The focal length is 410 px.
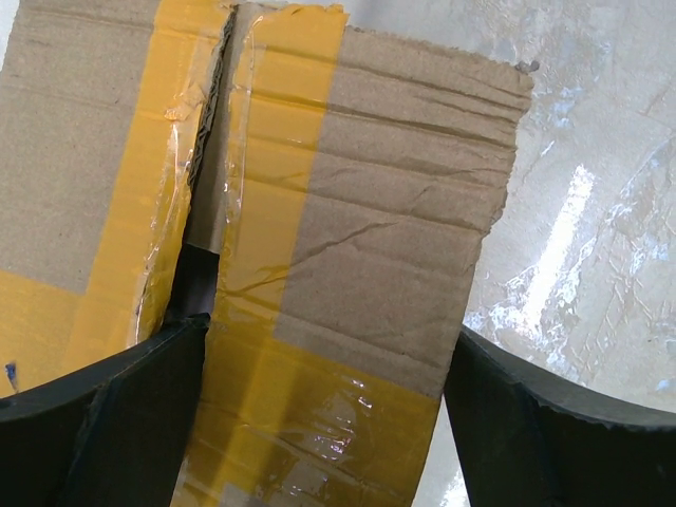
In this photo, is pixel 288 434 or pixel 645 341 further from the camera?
pixel 645 341

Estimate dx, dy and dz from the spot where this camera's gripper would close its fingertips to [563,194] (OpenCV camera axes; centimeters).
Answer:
(15.3, -6.5, 12.2)

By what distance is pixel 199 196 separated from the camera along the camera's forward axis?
0.126 metres

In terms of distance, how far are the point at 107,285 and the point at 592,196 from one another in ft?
0.914

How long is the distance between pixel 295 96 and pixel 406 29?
0.218 m

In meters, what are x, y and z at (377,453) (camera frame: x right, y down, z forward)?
(0.009, 0.052, 0.108)

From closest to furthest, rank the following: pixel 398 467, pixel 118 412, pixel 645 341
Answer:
pixel 118 412
pixel 398 467
pixel 645 341

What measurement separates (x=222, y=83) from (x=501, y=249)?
0.215m

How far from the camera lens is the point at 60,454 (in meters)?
0.069

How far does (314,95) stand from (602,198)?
0.235m

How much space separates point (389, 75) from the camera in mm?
108

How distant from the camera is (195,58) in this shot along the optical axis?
11.7 cm

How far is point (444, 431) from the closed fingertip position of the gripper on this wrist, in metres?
0.181

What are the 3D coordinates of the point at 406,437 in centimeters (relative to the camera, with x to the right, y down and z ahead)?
(1.6, 4.7, 10.8)

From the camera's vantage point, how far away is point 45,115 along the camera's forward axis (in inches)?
4.94

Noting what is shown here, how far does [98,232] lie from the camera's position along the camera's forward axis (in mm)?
122

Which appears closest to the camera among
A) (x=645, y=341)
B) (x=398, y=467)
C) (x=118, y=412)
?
(x=118, y=412)

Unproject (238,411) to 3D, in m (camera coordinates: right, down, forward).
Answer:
(-0.030, 0.043, 0.114)

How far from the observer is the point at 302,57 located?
11.0cm

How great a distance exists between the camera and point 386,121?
0.358ft

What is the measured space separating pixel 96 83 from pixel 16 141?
1.23 inches

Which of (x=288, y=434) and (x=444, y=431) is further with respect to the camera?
(x=444, y=431)

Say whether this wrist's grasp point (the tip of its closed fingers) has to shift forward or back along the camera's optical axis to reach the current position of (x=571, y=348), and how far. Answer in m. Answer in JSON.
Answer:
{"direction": "forward", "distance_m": 0.120}

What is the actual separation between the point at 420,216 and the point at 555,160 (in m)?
0.208

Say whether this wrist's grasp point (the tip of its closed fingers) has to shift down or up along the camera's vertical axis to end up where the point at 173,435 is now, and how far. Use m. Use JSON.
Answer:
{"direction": "down", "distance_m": 0.027}

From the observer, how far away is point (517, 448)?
82 millimetres

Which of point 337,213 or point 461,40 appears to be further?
point 461,40
